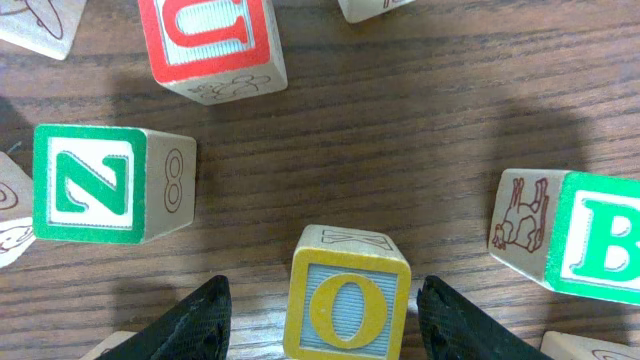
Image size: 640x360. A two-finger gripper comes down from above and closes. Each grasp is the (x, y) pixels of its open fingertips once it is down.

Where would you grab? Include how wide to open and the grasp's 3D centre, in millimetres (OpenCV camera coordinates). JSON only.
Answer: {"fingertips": [[27, 155], [262, 194]], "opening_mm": 78, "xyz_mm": [-57, -2, 103]}

